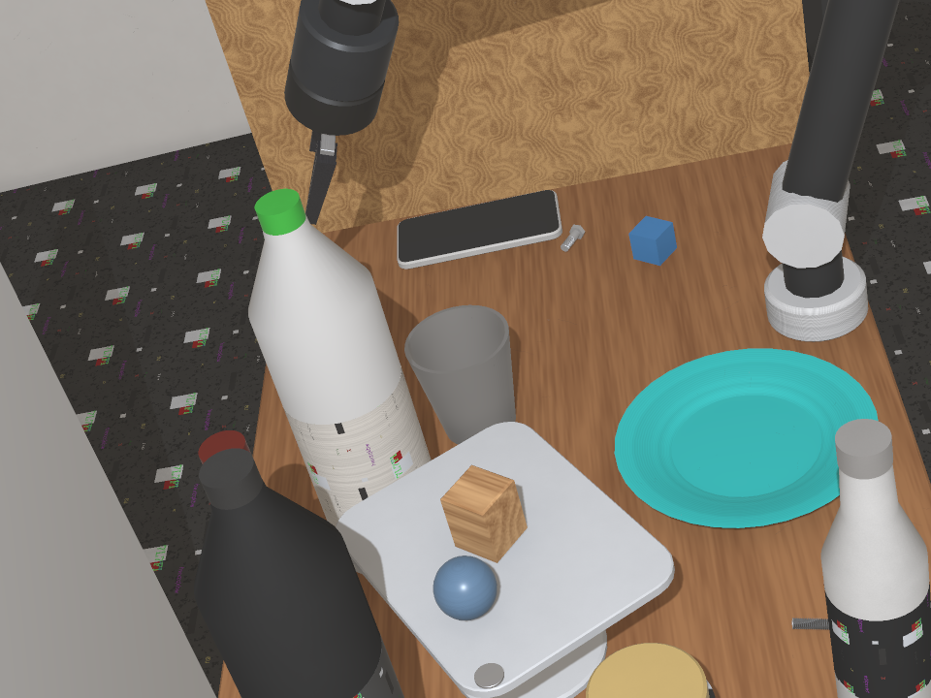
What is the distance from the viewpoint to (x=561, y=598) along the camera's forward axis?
990mm

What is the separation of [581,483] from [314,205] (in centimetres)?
37.4

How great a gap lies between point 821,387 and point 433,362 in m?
0.31

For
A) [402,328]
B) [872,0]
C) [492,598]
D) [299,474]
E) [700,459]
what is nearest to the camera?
[492,598]

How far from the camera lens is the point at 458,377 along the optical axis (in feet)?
4.00

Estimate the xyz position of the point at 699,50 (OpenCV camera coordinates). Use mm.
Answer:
(223, -285, 1525)

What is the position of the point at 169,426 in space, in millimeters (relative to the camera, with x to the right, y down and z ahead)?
(-538, 140, 2899)

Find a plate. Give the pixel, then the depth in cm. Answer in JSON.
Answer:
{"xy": [739, 437], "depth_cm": 121.7}

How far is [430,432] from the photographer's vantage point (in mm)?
1307

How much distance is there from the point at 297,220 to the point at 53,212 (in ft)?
8.86

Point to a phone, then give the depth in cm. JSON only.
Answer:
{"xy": [478, 229], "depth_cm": 150.6}

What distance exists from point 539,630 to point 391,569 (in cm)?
11.9

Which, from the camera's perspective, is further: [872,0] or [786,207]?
[786,207]

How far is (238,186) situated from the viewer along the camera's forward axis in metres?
3.51

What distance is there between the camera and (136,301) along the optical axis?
3240 mm

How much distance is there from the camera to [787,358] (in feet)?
4.13

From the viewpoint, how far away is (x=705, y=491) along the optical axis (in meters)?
1.18

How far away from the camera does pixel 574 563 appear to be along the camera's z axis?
3.315ft

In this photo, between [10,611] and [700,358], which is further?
[10,611]
